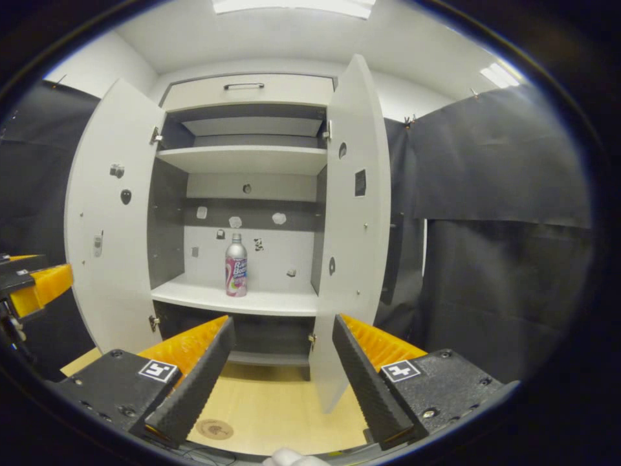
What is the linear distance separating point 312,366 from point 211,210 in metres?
0.691

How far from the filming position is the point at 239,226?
0.726 metres

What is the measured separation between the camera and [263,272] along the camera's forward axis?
2.461ft

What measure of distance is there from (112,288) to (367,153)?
53.9cm

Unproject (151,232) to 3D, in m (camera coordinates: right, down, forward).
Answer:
(-0.424, -0.006, 0.439)

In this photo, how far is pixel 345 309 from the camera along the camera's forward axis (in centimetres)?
31.4

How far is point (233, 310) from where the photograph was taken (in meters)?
0.462

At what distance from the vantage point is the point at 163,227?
0.515 meters

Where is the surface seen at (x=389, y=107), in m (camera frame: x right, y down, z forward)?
(0.568, -0.947, 1.086)

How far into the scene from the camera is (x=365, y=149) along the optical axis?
0.268 meters

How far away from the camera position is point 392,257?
0.273 metres

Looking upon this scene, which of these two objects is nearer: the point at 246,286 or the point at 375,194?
the point at 375,194

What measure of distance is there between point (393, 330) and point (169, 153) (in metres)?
1.493

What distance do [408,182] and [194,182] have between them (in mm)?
1115

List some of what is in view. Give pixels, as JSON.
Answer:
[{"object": "wooden tabletop", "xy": [281, 407]}]

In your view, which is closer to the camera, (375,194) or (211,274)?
(375,194)

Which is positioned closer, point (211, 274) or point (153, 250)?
point (153, 250)

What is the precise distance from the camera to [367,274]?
25.6cm
